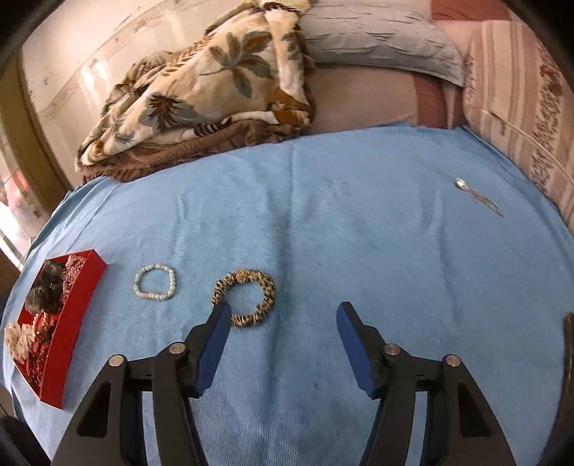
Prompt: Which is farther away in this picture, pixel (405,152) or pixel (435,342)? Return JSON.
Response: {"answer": "pixel (405,152)"}

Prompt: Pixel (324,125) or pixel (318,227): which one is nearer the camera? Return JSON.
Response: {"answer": "pixel (318,227)"}

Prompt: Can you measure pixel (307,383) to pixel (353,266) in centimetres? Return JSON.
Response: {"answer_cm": 10.5}

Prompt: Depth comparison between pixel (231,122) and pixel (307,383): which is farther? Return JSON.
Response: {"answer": "pixel (231,122)"}

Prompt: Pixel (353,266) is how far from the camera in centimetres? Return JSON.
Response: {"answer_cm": 18.5}

